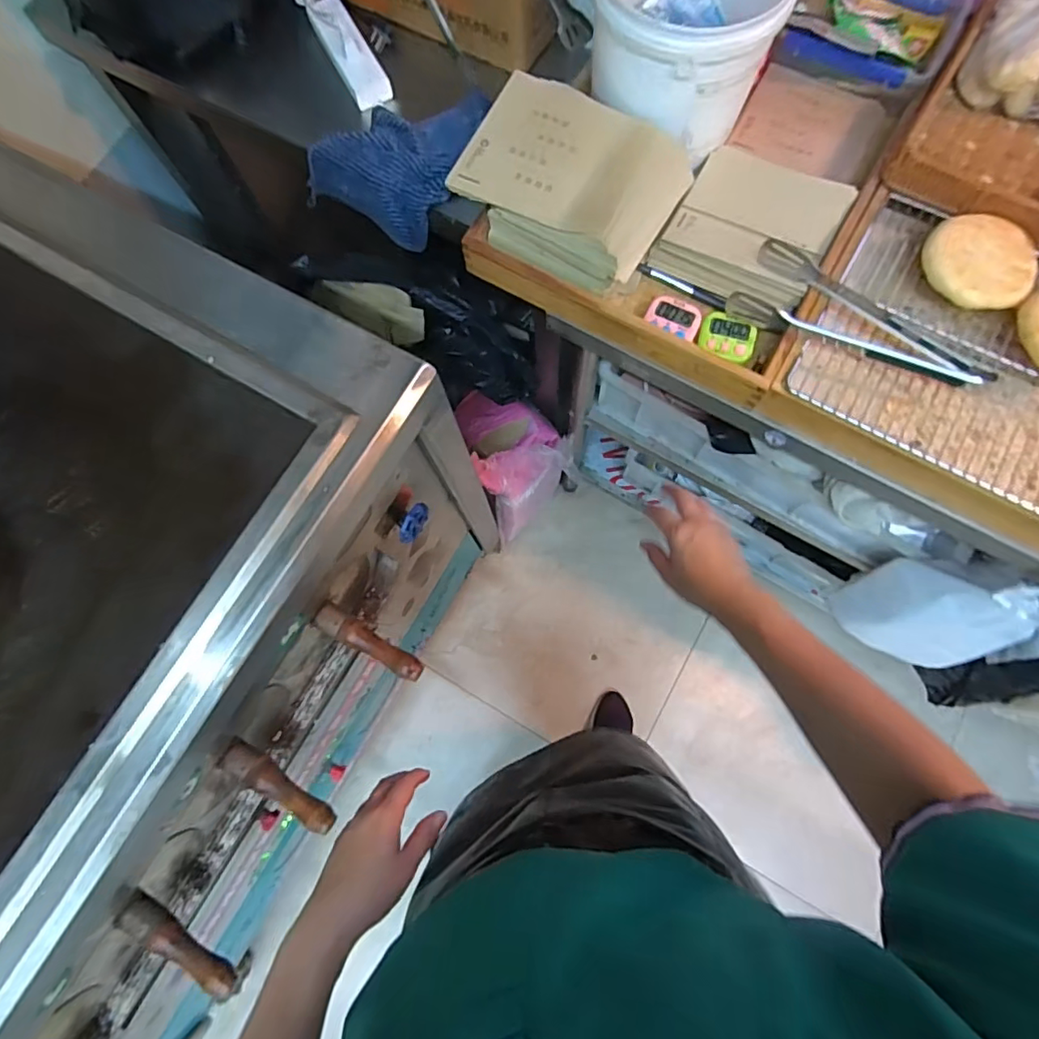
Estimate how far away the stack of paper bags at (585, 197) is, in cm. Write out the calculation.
Edges: (476, 129), (660, 233)
Real size ≈ 25.4 cm
Apparent size = √((660 − 476)² + (233 − 129)²) = 211 px
Focal length ≈ 550 px
Depth = focal length × real size / apparent size = 550 × 25.4 / 211 = 66.2 cm
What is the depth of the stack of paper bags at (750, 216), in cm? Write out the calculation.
Edges: (686, 195), (822, 253)
Real size ≈ 18.4 cm
Apparent size = √((822 − 686)² + (253 − 195)²) = 148 px
Depth = focal length × real size / apparent size = 550 × 18.4 / 148 = 68.4 cm
